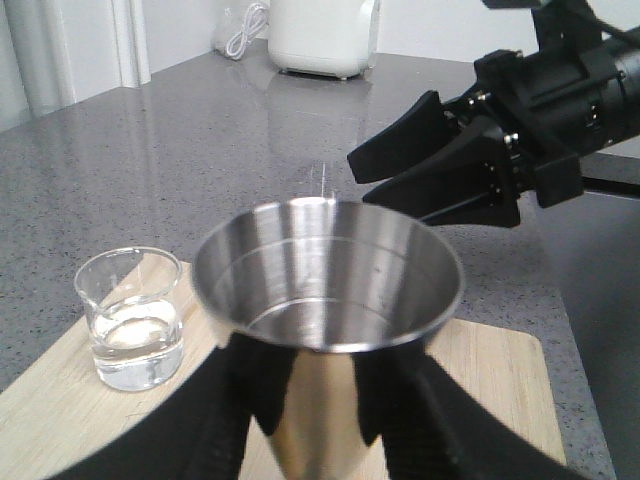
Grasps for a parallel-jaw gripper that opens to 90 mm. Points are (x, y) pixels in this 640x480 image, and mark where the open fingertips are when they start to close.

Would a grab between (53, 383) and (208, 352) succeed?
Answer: No

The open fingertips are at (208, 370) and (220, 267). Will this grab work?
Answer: No

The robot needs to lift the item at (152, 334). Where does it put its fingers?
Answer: [[58, 327], [204, 302]]

